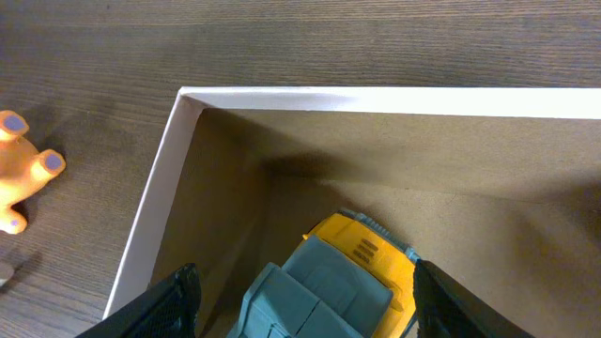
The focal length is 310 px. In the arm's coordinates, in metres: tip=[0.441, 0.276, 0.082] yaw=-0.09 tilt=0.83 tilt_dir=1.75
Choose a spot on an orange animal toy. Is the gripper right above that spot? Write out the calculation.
Orange animal toy: pixel (30, 167)
Going straight down, the gripper lands at: (313, 280)
Offset right in the image ~ -0.250 m
Offset up in the image ~ 0.085 m
Image right, in the arm's axes = (cos(yaw), sin(yaw)) = (cos(-0.09), sin(-0.09)) = (0.996, -0.090)
Image up, in the arm's axes = (-sin(yaw), cos(yaw)) = (0.090, 0.996)
Move = offset right * image right + offset up * image up = -0.250 * (0.996, -0.090) + 0.085 * (0.090, 0.996) = (-0.241, 0.107) m
New position = tip + move = (0.441, 0.276) + (-0.241, 0.107) = (0.200, 0.383) m
Distance to move = sqrt((-0.241)**2 + 0.107**2) = 0.264 m
Lined up (within 0.02 m)? 0.264 >= 0.02, so no
